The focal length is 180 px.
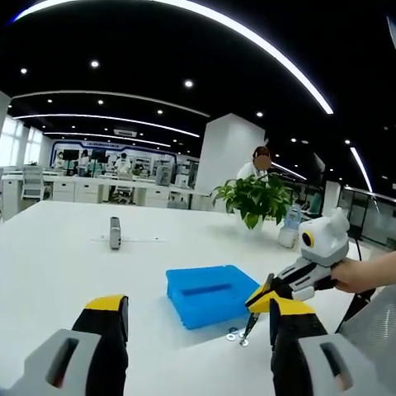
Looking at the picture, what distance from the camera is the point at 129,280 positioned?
32.1 cm

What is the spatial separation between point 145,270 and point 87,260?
15.8 centimetres

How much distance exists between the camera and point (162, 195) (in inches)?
112.44

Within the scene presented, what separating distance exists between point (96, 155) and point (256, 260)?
5.544m

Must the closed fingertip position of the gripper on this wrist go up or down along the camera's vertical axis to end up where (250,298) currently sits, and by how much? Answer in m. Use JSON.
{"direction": "down", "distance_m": 0.081}

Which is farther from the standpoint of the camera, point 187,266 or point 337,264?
point 187,266

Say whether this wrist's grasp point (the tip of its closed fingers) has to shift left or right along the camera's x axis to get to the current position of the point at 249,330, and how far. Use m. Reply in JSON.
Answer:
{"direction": "right", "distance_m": 0.073}

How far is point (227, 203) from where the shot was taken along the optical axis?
32.92 inches

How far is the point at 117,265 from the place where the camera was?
369 millimetres

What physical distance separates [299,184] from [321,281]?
5.035m

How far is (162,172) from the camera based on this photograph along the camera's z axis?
3356 mm

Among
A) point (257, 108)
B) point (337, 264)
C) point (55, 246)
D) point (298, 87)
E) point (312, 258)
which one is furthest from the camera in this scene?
point (257, 108)

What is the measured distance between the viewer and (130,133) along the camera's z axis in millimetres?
4930

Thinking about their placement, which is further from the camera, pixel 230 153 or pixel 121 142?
pixel 121 142

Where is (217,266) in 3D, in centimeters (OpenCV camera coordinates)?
(4.2, 14.9, 35.5)

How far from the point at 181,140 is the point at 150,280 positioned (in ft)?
17.236

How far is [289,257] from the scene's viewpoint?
24.14 inches

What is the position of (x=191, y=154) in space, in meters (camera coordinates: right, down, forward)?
(-0.216, -1.331, 5.232)

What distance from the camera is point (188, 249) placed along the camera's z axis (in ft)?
1.828

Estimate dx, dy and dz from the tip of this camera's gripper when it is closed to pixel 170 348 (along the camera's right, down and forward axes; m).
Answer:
(-0.045, 0.140, 0.064)

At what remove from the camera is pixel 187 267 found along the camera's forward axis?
43.4 centimetres

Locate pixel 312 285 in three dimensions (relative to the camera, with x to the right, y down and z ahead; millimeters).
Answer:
(154, 114, 173)

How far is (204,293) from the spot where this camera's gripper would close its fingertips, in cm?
24.8

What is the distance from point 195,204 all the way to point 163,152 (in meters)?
2.465

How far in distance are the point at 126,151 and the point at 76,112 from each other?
6.789ft

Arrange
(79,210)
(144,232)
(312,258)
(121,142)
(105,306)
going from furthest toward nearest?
(121,142), (79,210), (144,232), (312,258), (105,306)
